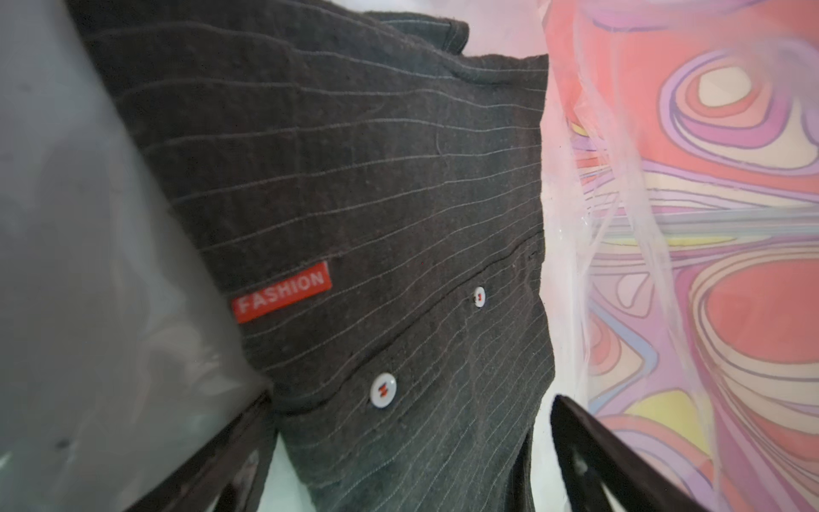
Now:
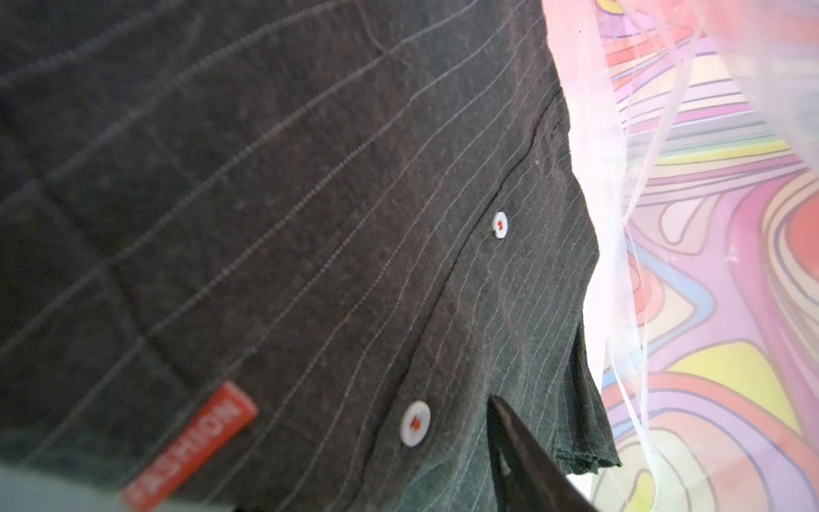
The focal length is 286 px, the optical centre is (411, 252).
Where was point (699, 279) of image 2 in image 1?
[646, 337]
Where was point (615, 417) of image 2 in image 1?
hidden
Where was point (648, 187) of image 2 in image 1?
[606, 260]
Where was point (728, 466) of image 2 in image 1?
hidden
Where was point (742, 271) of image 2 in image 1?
[676, 333]
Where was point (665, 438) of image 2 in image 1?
hidden
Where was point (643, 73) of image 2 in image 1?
[601, 176]
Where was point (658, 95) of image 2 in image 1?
[613, 192]
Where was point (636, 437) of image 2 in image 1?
hidden
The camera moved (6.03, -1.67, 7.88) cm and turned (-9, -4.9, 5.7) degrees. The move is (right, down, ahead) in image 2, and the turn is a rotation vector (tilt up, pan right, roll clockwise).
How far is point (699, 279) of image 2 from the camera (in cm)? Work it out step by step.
In image 1: (646, 337)
Lens distortion: small
Corrected for the turn = (646, 337) rotated by (9, 4.9, -5.7) degrees = (688, 269)
Parallax in x = 688 - 699 = -11 px
Pixels from centre = 688 - 411 = 277 px
Depth = (focal length · move right - pixels from centre · move ahead) / parallax = (286 · 6.03 - 277 · 7.88) / (-11) = (1724.58 - 2182.76) / (-11) = -458.18 / (-11) = 41.7 cm
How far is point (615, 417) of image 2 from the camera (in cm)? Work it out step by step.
In image 1: hidden, so can't triangulate
Estimated depth ≈ 42.6 cm
